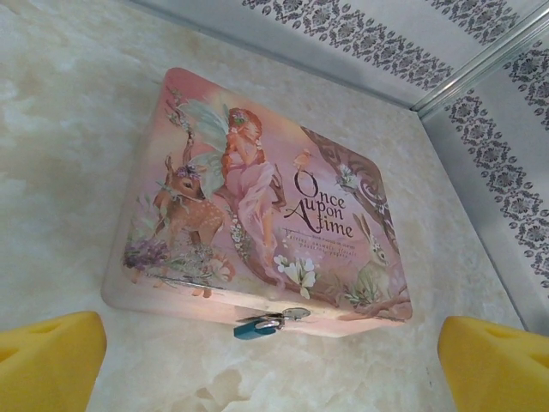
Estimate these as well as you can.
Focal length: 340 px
[INFO] depth to the blue-teal padlock at (x=253, y=327): 0.261 metres.
[INFO] the pink box at (x=257, y=197) camera range: 0.256 metres.
[INFO] depth of point (x=437, y=217): 0.595 metres.
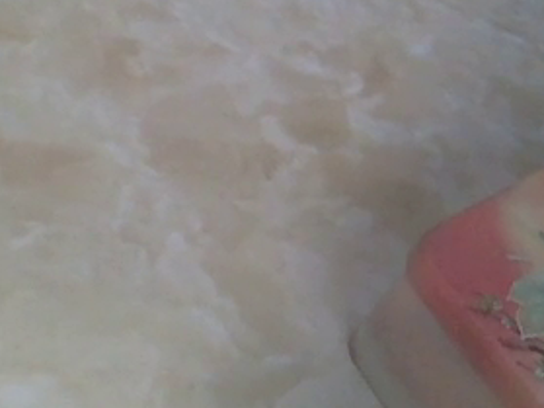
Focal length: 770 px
[INFO] depth to point (x=295, y=153): 0.392 metres.
[INFO] point (x=6, y=135) camera range: 0.354 metres.
[INFO] depth of point (x=246, y=135): 0.391 metres.
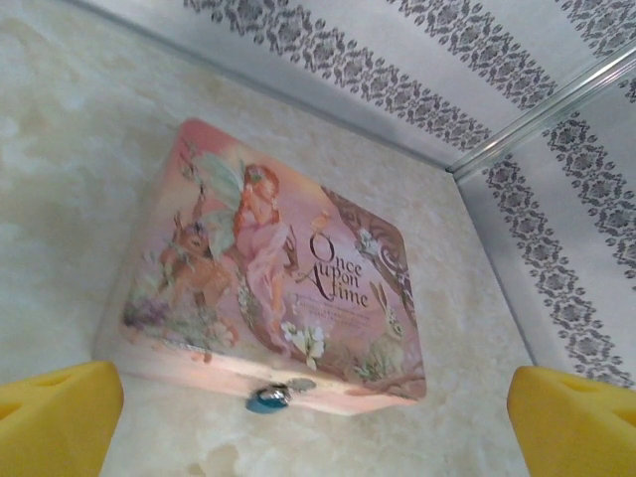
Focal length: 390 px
[INFO] depth to the flat pink illustrated box at (x=268, y=268): 0.279 metres.
[INFO] the padlock at (x=269, y=398) camera range: 0.279 metres.
[INFO] depth of point (x=462, y=436): 0.457 metres.
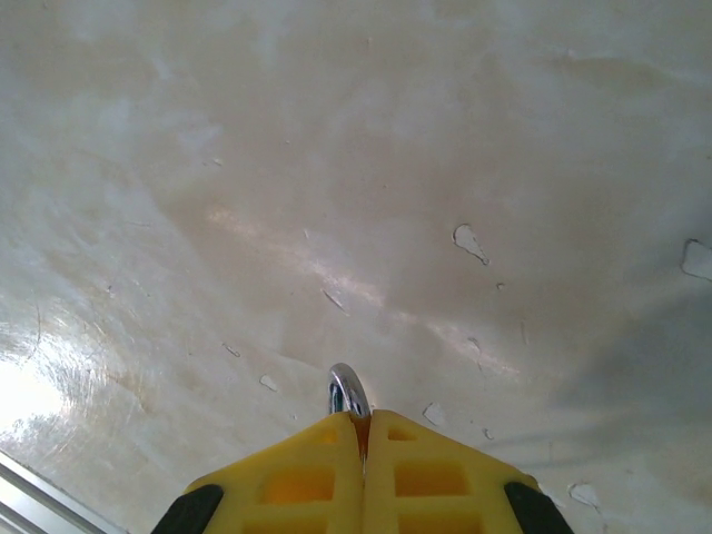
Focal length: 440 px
[INFO] depth to the counter at (x=334, y=167): 0.116 metres.
[INFO] point (x=3, y=148) camera range: 0.148 metres.
[INFO] depth of point (x=244, y=151): 0.122 metres.
